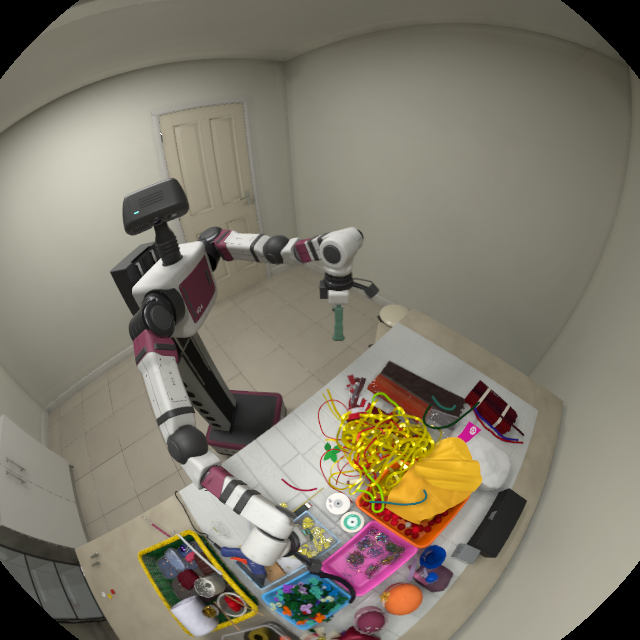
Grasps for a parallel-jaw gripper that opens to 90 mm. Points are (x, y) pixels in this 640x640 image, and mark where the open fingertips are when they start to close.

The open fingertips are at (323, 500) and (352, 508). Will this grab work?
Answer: No

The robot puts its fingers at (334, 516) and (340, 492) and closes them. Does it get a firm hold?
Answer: Yes

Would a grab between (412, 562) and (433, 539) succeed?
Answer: No

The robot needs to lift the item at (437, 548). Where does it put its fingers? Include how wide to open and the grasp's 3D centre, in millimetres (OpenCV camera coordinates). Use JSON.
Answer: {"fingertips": [[424, 570], [437, 542]], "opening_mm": 87, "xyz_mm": [276, 585, 342]}

